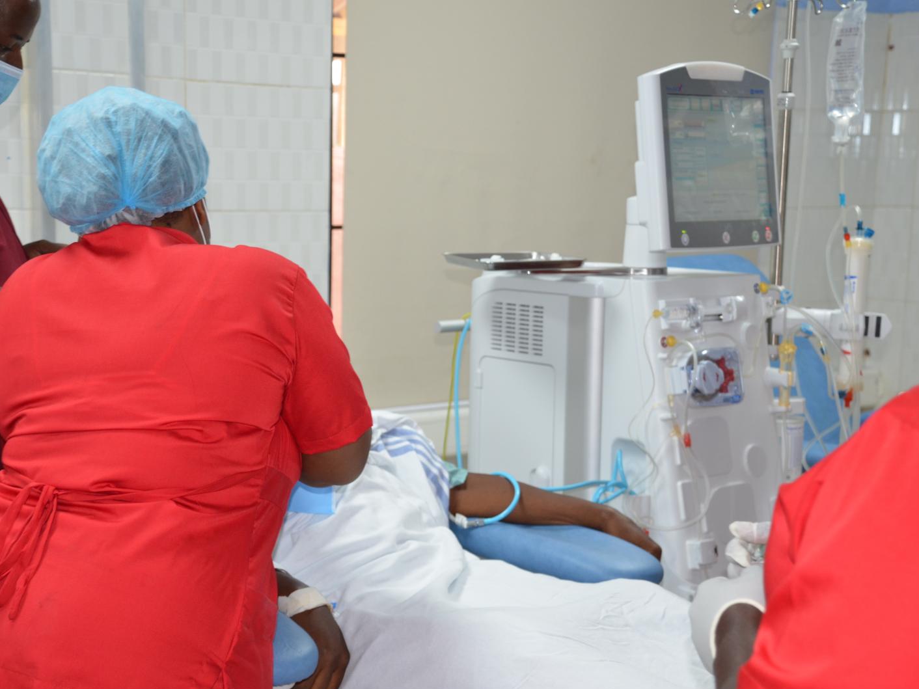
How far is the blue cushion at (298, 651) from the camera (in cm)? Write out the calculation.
Edge pixels: (279, 611), (279, 688)
Real size ~ 10.6 cm
Apparent size = 688 - 611 = 77 px
Focal length ~ 990 px
Depth = focal length * real size / apparent size = 990 * 10.6 / 77 = 136.3 cm
